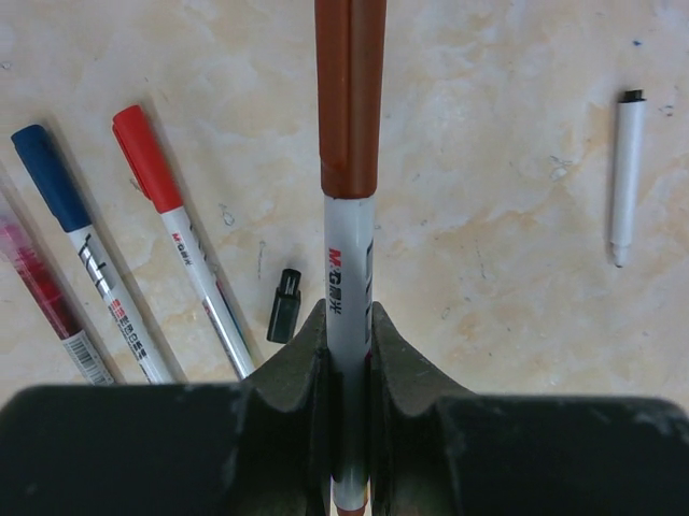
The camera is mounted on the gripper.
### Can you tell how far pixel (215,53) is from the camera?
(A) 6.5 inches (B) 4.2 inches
A

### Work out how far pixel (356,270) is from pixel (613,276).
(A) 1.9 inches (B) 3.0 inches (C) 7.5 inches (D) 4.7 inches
C

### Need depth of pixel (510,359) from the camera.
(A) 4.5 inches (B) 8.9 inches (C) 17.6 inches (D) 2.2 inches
B

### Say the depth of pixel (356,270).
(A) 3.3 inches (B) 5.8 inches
A

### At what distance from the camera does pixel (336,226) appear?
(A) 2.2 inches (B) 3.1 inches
B

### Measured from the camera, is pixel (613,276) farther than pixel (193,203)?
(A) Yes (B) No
A

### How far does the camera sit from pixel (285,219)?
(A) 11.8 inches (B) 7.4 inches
B

